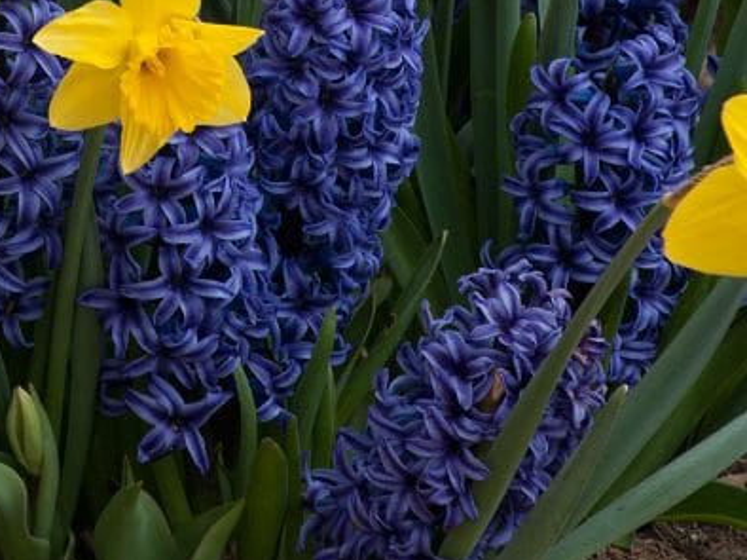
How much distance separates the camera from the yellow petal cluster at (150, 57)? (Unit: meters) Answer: 1.105
